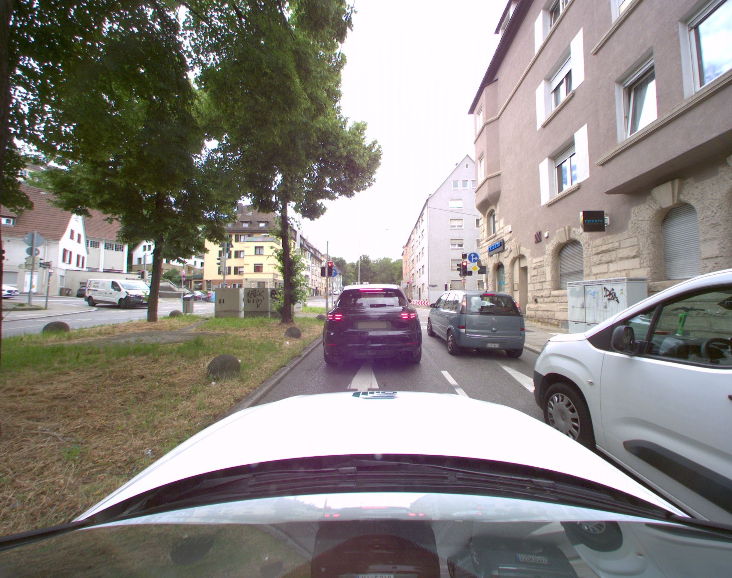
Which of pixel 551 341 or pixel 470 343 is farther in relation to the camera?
pixel 470 343

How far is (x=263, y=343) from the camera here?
6.61 meters

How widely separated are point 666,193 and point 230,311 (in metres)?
15.0

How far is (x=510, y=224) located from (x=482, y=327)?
9916 mm

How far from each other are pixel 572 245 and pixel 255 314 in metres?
13.2

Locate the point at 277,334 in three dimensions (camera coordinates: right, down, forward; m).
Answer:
(-2.78, 1.38, 8.10)

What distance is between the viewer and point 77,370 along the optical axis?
405 centimetres

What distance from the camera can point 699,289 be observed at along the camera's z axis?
1762 millimetres

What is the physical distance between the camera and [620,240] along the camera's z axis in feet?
25.0

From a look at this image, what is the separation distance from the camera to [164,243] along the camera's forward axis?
979 cm

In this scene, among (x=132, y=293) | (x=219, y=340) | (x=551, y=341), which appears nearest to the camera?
(x=551, y=341)

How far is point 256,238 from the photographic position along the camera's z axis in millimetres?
47520

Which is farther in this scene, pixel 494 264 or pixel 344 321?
pixel 494 264

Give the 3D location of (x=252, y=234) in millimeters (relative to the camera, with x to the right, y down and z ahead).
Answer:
(-22032, -9678, 50772)

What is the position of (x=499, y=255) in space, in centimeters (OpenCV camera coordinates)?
(712, -174, 1517)

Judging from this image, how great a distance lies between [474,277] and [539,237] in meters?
25.2

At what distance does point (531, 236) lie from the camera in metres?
12.0

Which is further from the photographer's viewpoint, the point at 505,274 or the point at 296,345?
the point at 505,274

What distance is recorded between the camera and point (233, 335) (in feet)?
24.7

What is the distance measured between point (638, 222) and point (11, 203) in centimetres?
1120

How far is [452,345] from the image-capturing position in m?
6.59

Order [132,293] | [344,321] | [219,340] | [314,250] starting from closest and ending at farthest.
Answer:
[344,321] < [219,340] < [132,293] < [314,250]

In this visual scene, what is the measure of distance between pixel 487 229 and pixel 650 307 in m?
16.1
